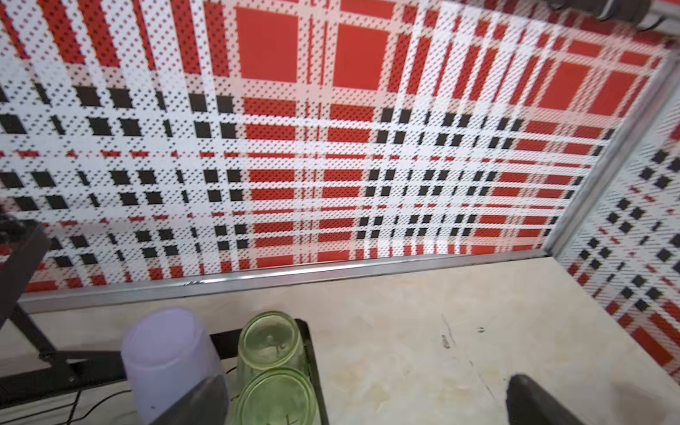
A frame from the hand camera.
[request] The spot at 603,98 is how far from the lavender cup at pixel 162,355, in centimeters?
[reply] approximately 74.3 cm
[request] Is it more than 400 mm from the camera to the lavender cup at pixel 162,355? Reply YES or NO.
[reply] NO
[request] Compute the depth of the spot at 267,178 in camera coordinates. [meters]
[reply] approximately 0.476 m
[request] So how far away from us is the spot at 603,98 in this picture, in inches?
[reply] approximately 19.8 in
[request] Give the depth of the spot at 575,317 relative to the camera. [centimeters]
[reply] approximately 52.5 cm
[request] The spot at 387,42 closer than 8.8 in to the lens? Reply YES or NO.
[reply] NO
